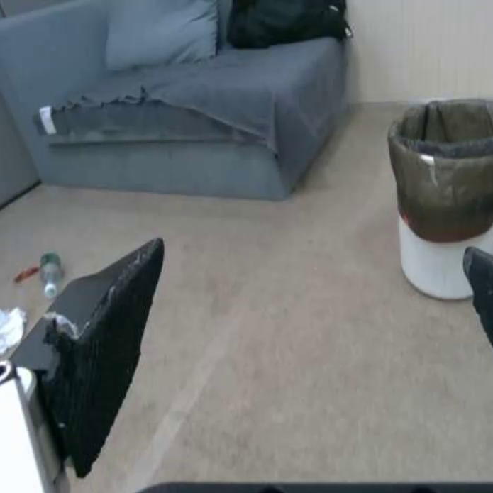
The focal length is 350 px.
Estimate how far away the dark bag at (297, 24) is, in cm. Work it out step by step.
Actual size ≈ 52.1 cm
Opposite edges: (228, 24), (347, 24)
Size in pixels = 347 − 228 = 119 px
Distance from the camera = focal length × actual size ÷ size in pixels = 350 × 52.1 ÷ 119 = 153.2 cm
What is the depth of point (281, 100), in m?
1.015
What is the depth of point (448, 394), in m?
0.593
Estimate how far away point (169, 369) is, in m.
0.746
